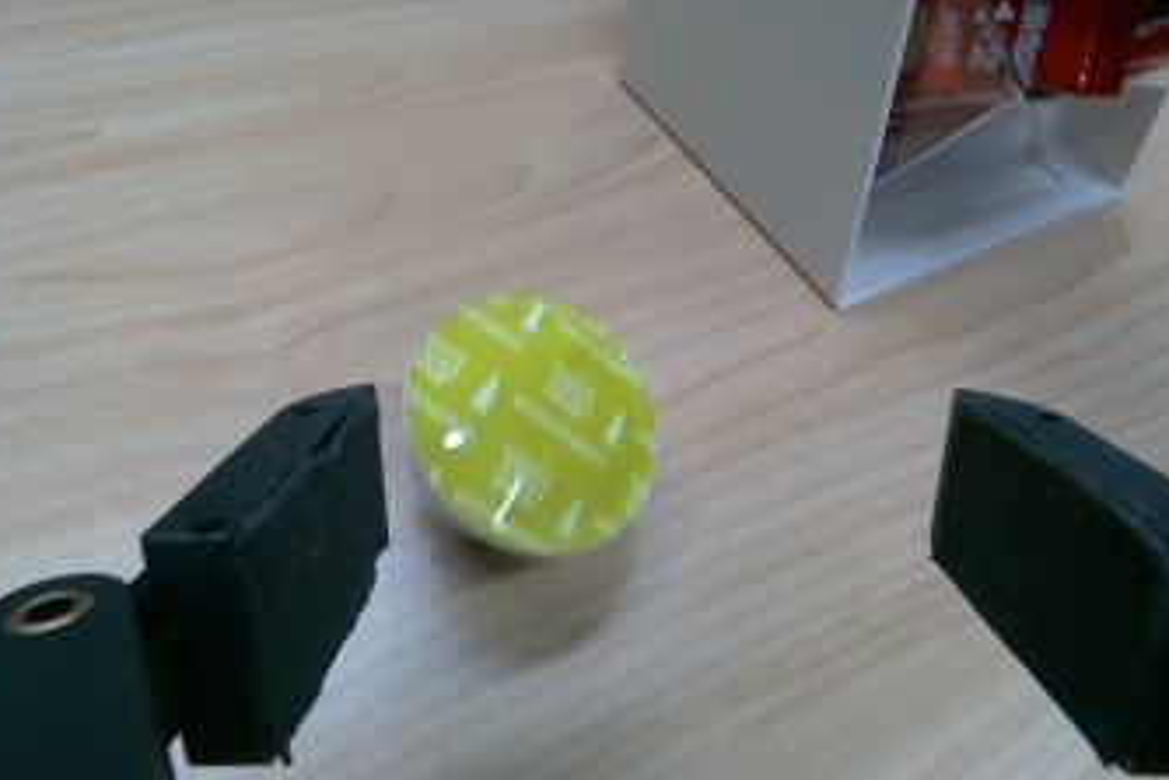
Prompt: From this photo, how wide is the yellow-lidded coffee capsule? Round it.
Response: approx. 5cm

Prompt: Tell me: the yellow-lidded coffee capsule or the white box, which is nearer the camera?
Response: the yellow-lidded coffee capsule

